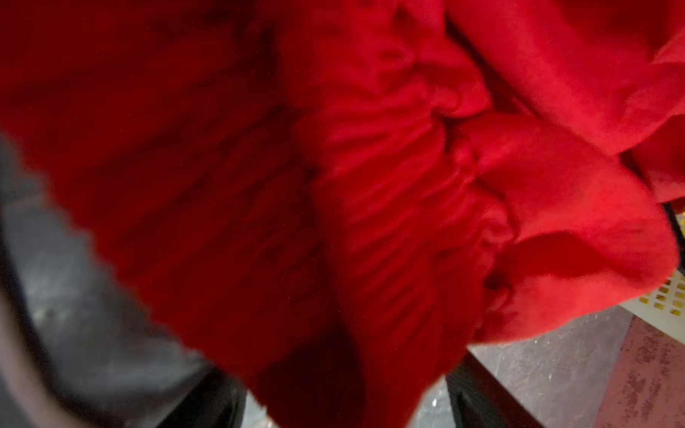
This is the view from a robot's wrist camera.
Find the depth of pixel column 464, row 158. Give it in centimetres. Number only. Answer: 8.4
Compute the depth of pixel column 554, row 61 in camera coordinates. Give it in centimetres. Number only. Answer: 8.5
i need the depth for pixel column 549, row 60
Give it in centimetres. Number only. Answer: 8.4
Quick check: how far is pixel column 549, row 60 from pixel column 633, row 176 in centimetres? Number only. Answer: 6.2
Is it more than 5 centimeters from the camera to pixel column 633, row 176? Yes or no? Answer: Yes.
Please estimate how far pixel column 464, row 158 lies from pixel column 554, row 61. Give it in centimetres. Number only. Answer: 4.4
Measure pixel column 440, row 362 to pixel column 602, row 112, straight line. Give it in centimetres. Number only. Answer: 10.4
